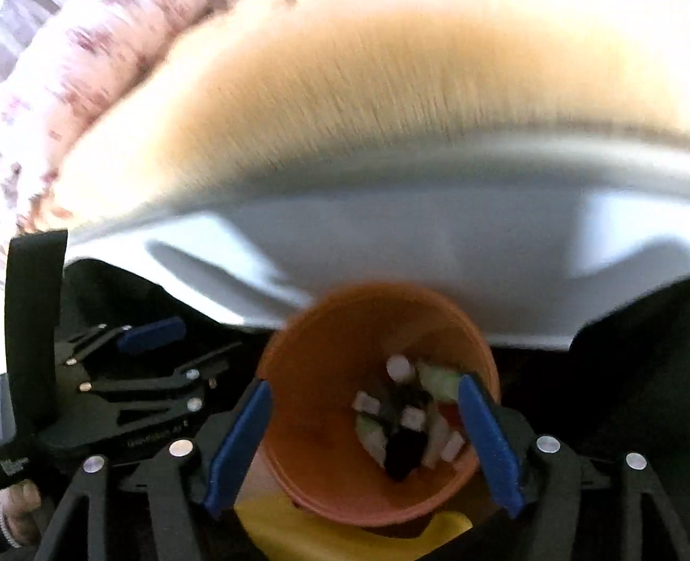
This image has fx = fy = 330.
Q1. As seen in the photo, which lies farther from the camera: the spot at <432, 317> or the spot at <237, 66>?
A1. The spot at <432, 317>.

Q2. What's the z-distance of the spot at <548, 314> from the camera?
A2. 30.4 cm.

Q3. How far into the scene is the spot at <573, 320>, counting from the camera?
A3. 30.2 cm.

